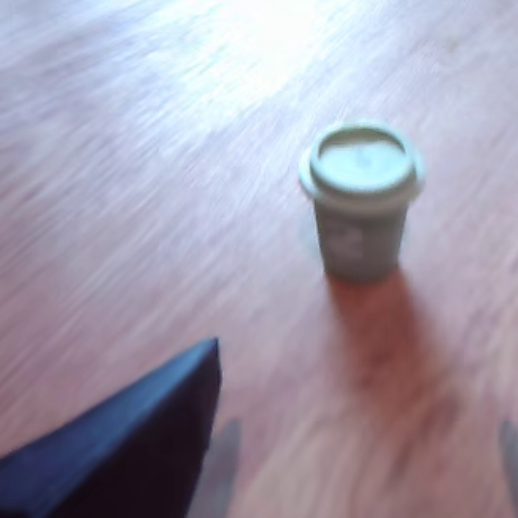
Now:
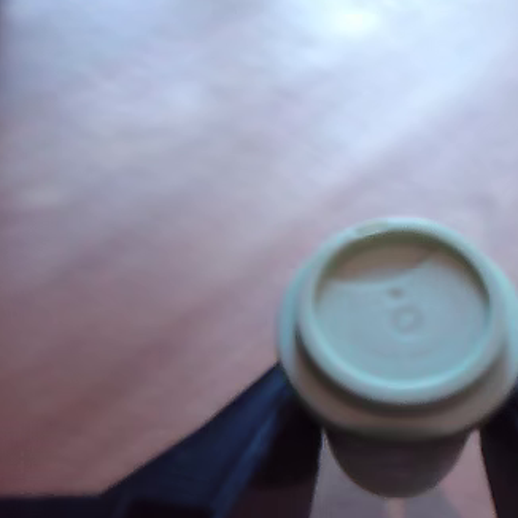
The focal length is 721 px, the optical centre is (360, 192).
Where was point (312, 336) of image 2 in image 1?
moved
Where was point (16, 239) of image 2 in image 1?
out of view
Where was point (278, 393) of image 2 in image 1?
on the gripper
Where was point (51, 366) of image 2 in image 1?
out of view
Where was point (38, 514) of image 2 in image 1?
on the gripper
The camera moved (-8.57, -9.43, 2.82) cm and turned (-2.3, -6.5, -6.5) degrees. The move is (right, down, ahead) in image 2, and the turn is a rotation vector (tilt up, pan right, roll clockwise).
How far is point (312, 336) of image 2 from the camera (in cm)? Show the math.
In image 1: it moved, so can't triangulate
Estimated depth ≈ 9.4 cm
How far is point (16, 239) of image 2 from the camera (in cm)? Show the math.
In image 1: out of view, so can't triangulate
Estimated depth ≈ 29.2 cm
